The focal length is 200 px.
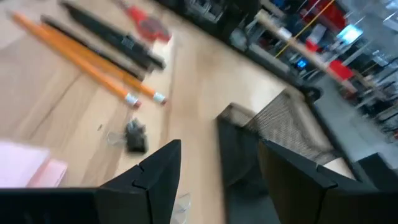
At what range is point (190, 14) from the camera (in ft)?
1.763

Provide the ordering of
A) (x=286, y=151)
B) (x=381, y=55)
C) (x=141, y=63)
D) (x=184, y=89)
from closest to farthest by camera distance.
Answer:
(x=286, y=151) → (x=141, y=63) → (x=184, y=89) → (x=381, y=55)

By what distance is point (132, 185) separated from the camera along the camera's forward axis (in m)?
0.060

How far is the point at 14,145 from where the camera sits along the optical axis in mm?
139

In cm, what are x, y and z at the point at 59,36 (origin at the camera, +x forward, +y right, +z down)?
(25.0, -17.7, -9.6)

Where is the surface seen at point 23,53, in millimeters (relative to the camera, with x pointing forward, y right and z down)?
(211, -187, -63)

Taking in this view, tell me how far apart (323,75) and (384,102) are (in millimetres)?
2005

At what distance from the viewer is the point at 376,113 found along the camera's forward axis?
3842 millimetres

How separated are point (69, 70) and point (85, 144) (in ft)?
0.327

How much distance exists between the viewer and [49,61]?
22.3 cm

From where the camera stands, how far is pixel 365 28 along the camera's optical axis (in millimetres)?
3702

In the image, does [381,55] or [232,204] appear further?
[381,55]

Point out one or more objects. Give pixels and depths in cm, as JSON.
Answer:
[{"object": "organizer", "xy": [273, 130], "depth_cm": 31.3}, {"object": "clip", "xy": [134, 138], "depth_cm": 20.8}]

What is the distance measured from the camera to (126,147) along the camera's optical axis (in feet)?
0.683

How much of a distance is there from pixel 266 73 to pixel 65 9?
1.771 feet

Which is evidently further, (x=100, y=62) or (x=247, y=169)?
(x=100, y=62)

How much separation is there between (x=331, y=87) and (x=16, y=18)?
5150 millimetres

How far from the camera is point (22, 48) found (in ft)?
0.703
